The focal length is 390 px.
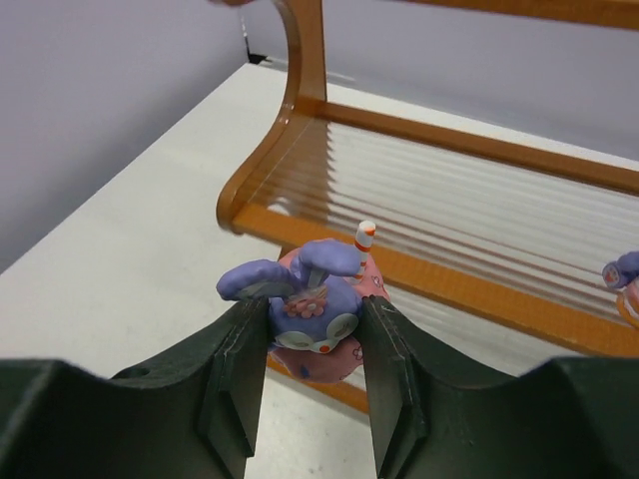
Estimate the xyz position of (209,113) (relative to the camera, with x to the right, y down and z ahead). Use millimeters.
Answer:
(-167, -193, 605)

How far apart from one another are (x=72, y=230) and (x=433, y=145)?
42.9cm

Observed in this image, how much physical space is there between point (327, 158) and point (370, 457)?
233 millimetres

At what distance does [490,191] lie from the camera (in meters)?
0.26

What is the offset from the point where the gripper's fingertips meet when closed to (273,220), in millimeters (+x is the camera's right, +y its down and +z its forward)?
(-25, -30, 100)

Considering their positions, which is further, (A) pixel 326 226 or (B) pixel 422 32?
(B) pixel 422 32

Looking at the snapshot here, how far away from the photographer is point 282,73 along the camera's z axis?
659mm

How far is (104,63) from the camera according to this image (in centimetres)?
50.7

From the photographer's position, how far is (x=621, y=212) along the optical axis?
24.7cm

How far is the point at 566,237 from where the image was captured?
24.0 centimetres

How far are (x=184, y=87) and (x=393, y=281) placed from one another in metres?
0.56

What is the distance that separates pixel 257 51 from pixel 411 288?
0.66 meters

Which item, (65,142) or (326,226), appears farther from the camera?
(65,142)

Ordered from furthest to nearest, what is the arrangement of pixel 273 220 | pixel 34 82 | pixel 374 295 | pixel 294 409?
pixel 34 82
pixel 294 409
pixel 273 220
pixel 374 295

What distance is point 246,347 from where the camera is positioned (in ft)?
0.31

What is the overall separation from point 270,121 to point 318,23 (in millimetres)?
312

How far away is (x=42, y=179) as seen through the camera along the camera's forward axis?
491 mm

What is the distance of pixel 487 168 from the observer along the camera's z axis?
274 mm

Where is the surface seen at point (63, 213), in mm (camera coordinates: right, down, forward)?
(-346, -34, 531)

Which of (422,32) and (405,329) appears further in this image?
(422,32)

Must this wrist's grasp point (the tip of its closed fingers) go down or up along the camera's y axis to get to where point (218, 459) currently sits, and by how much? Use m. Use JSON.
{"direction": "down", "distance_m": 0.021}

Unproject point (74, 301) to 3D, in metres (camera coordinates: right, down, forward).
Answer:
(-0.255, 0.067, 0.409)

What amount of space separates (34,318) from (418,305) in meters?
0.39

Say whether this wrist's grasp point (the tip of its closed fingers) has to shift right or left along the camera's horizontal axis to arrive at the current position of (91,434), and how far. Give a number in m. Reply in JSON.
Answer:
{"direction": "left", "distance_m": 0.019}

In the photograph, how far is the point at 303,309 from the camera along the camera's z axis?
0.12 meters

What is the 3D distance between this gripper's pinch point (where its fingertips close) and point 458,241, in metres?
0.13

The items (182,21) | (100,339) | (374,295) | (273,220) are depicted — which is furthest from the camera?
(182,21)
